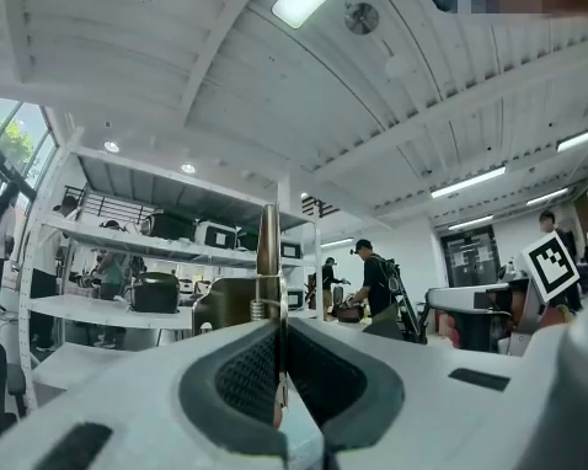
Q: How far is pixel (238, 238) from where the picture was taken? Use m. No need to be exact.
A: In this image, the depth of pixel (238, 238) is roughly 1.4 m.
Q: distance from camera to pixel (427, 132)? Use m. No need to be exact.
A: From where the picture was taken, pixel (427, 132) is about 1.7 m away.
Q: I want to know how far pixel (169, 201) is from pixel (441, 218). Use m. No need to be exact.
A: The distance of pixel (169, 201) from pixel (441, 218) is about 6.2 m.
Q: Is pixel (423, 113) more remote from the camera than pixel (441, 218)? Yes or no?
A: No
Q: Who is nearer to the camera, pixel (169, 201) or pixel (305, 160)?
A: Between pixel (169, 201) and pixel (305, 160), the one more in the foreground is pixel (169, 201).
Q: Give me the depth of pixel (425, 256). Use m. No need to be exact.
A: Seen from the camera, pixel (425, 256) lies at a depth of 4.2 m.
